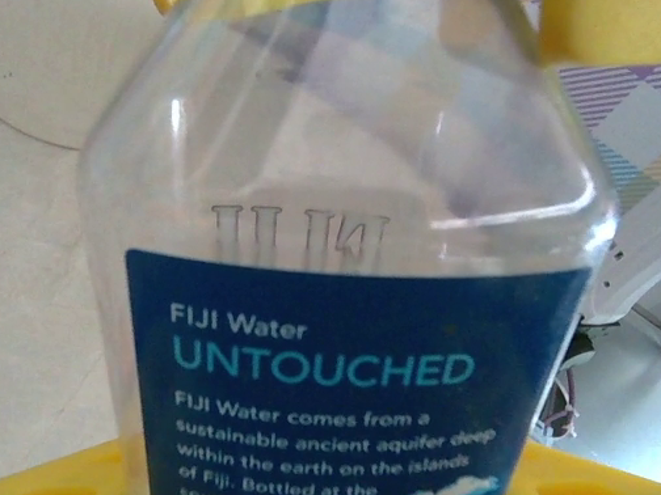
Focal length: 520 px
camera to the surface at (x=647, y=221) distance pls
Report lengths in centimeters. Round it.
42
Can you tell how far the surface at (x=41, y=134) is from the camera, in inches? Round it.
20
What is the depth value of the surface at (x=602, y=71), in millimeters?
667
